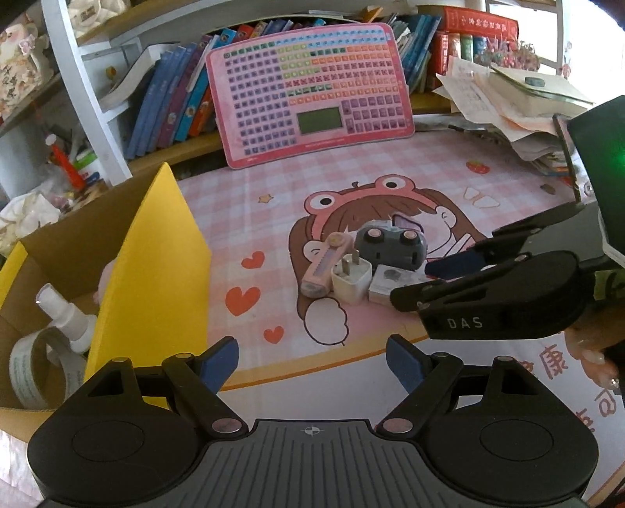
Scanned at equal distance, which of the white charger plug or the pink keyboard toy would fill more pixels of a time-of-flight sensor's image?

the pink keyboard toy

Suppose the frame gets spun around a half turn. Would the white charger plug then be to the right or left of the white spray bottle at [65, 317]?

left

Turn this photo 90° to the right: does the white spray bottle at [65, 317] end up below or above the grey toy car?

above

To grab the yellow cardboard box at [156, 274], should the gripper move toward the right or left side of the image?

left

With a single light equally far from each, which of the pink keyboard toy or the white charger plug would shade a bigger patch of the surface behind it?

the pink keyboard toy

If a level laser beam moves downward across the image from its top, which of the grey toy car or the pink keyboard toy does it cross first?

the pink keyboard toy

